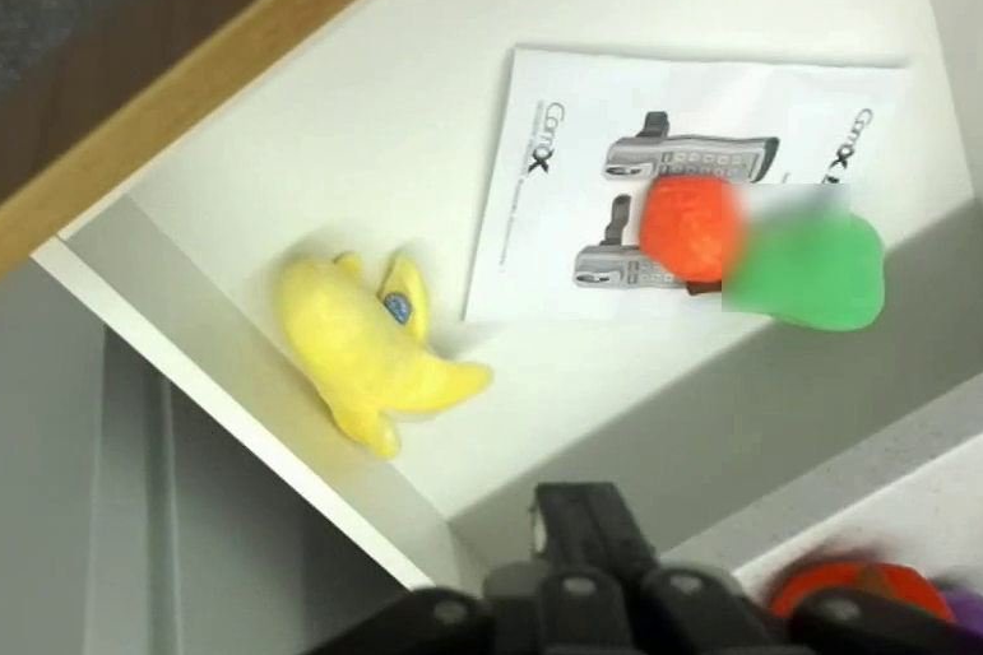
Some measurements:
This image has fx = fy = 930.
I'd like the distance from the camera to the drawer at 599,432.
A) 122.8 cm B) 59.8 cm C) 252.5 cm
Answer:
B)
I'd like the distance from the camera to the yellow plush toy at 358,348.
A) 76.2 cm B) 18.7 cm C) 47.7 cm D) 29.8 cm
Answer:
C)
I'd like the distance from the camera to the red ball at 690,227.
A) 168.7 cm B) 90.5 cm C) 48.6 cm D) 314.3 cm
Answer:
C)
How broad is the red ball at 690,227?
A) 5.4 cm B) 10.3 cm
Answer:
A)
